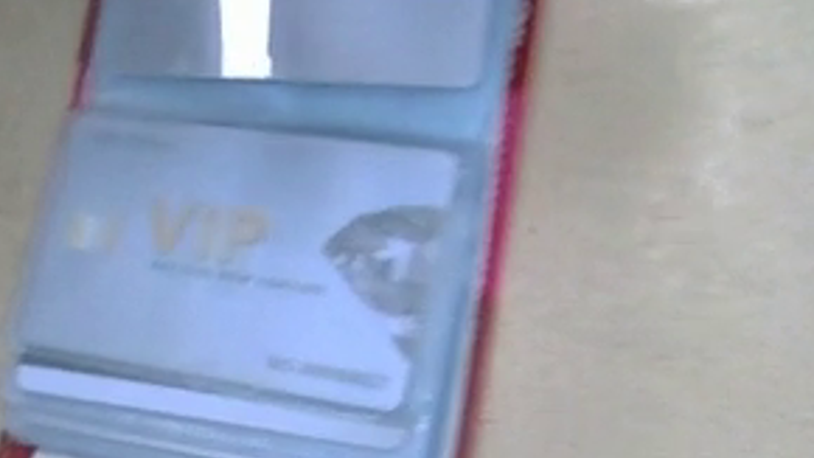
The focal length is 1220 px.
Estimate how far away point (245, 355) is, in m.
0.250
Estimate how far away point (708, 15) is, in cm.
24.4
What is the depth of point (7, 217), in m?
0.291
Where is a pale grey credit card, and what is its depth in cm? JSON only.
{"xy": [239, 271], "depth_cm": 25.4}
